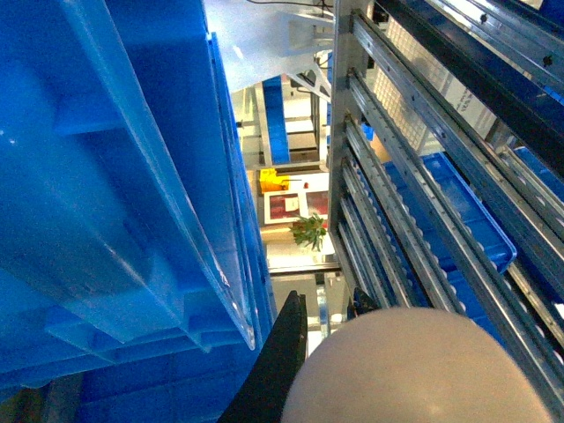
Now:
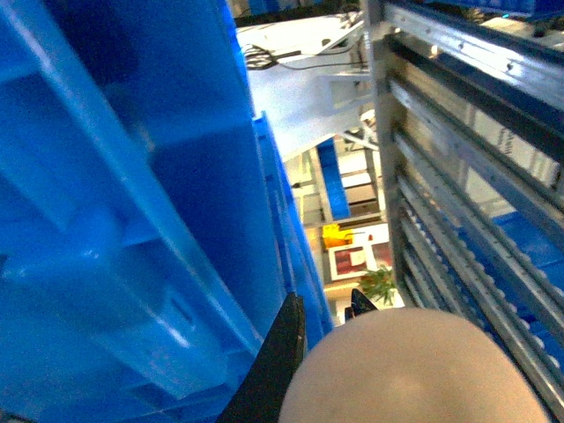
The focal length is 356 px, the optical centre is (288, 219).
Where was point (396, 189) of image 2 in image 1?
[342, 137]
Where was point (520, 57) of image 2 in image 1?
[495, 9]
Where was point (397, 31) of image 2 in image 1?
out of view
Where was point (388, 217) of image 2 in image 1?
[329, 165]
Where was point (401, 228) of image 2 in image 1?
[342, 177]
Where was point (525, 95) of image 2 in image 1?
[492, 54]
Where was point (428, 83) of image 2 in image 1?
[393, 28]
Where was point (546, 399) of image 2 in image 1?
hidden
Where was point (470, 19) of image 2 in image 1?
out of view
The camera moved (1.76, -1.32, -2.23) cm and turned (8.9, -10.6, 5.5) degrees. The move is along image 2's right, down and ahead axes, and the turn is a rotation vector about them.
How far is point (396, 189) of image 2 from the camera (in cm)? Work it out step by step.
In image 1: (342, 137)
Lens distortion: small
With the camera's turn undone = (342, 137) rotated by (-8.9, 10.6, -5.5) degrees = (404, 183)
Parallax in x = 404 - 396 = 8 px, too small to triangulate
Depth by eye ≈ 102.3 cm
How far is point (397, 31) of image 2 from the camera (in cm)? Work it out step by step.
In image 1: out of view, so can't triangulate
Depth by eye ≈ 80.4 cm
